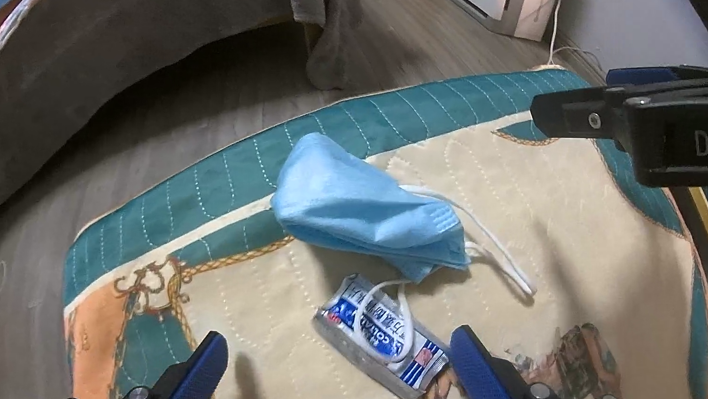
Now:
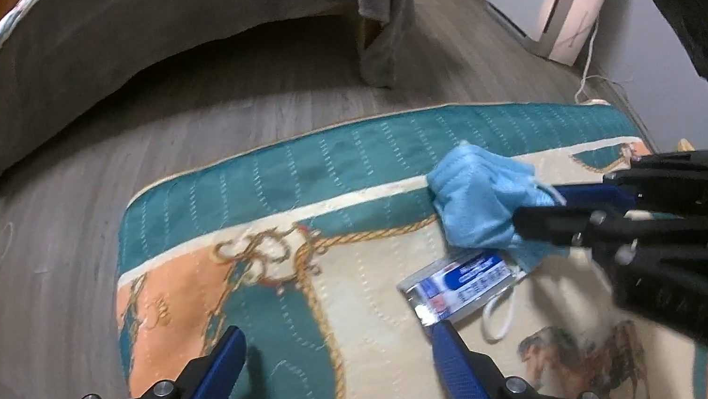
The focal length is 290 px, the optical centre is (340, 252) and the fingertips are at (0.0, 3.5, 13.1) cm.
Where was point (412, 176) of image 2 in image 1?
[273, 192]
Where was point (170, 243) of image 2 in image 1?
[89, 281]
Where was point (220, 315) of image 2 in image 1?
[123, 340]
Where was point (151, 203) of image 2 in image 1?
[78, 246]
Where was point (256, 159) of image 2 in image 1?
[145, 198]
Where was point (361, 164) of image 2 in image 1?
[226, 189]
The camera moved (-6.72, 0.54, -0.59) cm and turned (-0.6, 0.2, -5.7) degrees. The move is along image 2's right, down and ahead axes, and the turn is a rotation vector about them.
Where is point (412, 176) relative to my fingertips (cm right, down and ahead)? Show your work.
In image 1: (273, 192)
Lens distortion: small
With the camera's turn undone = (273, 192) rotated by (0.6, -0.2, 5.7) degrees = (278, 182)
Shift in x = 278 - 412 = -134 px
Pixels from centre = 278 - 340 = -62 px
Depth = (focal length × move right - pixels from centre × move ahead) / shift = (290 × (-6.72) - (-62) × (-0.59)) / (-134) = (-1948.8 - 36.58) / (-134) = -1985.38 / (-134) = 14.8 cm
Right of the camera ≈ 3.9 cm
Down from the camera ≈ -4.1 cm
Offset = (right, down, depth) - fingertips = (3.9, -4.1, 14.8) - (0.0, 3.5, 13.1) = (3.9, -7.6, 1.7) cm
Between the fingers? no
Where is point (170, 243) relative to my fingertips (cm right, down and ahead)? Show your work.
In image 1: (89, 281)
Lens distortion: too large to triangulate
Estimated depth ≈ 13.3 cm
Right of the camera ≈ -8.9 cm
Down from the camera ≈ -0.5 cm
Offset = (right, down, depth) - fingertips = (-8.9, -0.5, 13.3) - (0.0, 3.5, 13.1) = (-8.9, -4.0, 0.2) cm
Between the fingers? no
